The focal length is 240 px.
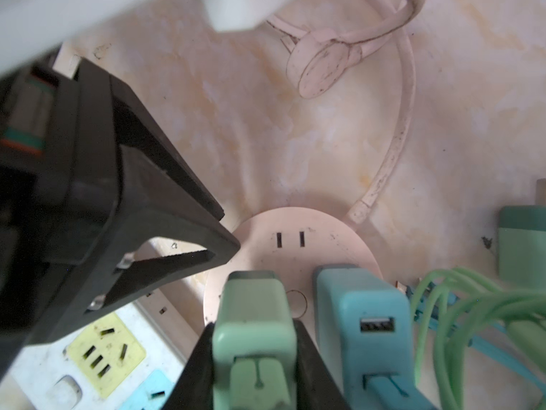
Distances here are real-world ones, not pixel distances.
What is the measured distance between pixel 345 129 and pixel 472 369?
0.541 ft

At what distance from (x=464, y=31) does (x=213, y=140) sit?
0.19m

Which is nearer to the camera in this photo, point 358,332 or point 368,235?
point 358,332

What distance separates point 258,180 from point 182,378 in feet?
0.38

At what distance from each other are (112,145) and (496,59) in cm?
24.0

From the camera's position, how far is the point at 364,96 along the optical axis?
170 millimetres

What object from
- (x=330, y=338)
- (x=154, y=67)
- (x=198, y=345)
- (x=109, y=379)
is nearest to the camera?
(x=198, y=345)

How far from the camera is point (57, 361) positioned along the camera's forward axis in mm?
127

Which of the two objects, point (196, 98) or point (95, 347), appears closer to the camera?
point (95, 347)

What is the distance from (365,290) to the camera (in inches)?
3.67

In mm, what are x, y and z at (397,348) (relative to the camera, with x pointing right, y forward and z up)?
(43, 91, -47)

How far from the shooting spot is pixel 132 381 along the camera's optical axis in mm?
128

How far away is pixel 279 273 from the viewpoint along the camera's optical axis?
0.443 ft

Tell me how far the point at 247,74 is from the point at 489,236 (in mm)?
191

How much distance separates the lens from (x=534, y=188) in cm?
17.4

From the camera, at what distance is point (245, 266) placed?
134 millimetres

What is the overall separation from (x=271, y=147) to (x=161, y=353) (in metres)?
0.13

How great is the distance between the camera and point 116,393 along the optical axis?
0.419 feet

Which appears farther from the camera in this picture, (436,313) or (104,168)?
(436,313)

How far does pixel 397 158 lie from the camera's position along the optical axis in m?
0.17

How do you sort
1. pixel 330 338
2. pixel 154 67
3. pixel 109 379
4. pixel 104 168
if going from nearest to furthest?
pixel 104 168 < pixel 330 338 < pixel 109 379 < pixel 154 67

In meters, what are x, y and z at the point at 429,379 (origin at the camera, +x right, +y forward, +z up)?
(0.098, 0.166, -0.103)

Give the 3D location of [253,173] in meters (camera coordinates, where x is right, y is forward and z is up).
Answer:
(-0.015, 0.165, 0.021)
